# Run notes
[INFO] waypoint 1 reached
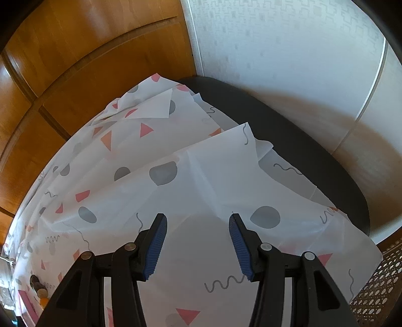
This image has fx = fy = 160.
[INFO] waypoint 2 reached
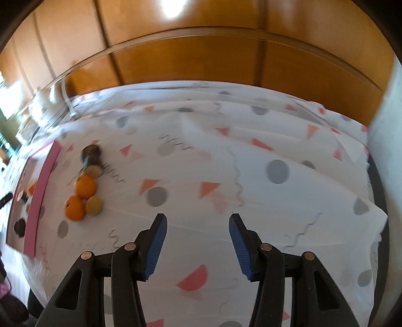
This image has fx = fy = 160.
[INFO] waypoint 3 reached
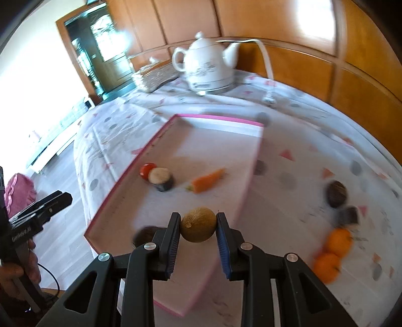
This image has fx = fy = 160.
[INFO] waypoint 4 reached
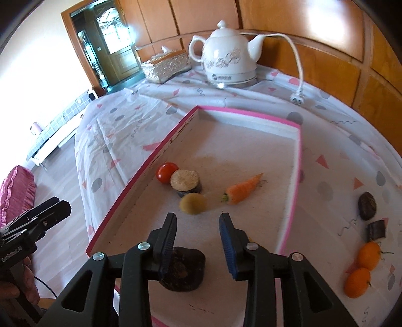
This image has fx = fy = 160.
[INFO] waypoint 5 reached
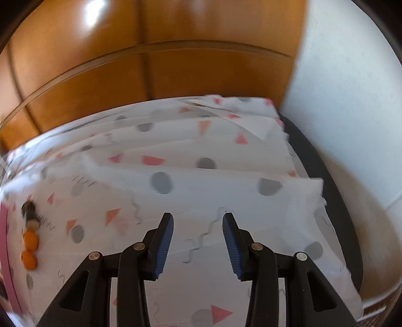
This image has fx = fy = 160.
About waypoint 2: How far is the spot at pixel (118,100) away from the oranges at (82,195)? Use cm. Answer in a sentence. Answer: The actual distance between the spot at pixel (118,100) and the oranges at (82,195) is close to 28.8 centimetres.
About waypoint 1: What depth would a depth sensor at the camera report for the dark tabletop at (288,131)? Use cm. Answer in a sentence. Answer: Measured from the camera, the dark tabletop at (288,131) is 22.3 centimetres away.
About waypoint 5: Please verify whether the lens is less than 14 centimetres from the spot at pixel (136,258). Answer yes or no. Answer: Yes
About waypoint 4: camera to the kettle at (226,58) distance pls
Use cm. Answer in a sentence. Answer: The camera sees the kettle at (226,58) at a depth of 29.5 centimetres.
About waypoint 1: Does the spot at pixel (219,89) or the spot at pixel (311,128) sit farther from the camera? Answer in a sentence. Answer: Seen from the camera, of the spot at pixel (219,89) and the spot at pixel (311,128) the further one is the spot at pixel (219,89).
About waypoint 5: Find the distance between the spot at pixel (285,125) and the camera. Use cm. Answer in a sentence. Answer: The spot at pixel (285,125) is at a depth of 34.6 centimetres.
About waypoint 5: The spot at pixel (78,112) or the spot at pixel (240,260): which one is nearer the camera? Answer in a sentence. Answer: Measured from the camera, the closer of the spot at pixel (78,112) and the spot at pixel (240,260) is the spot at pixel (240,260).
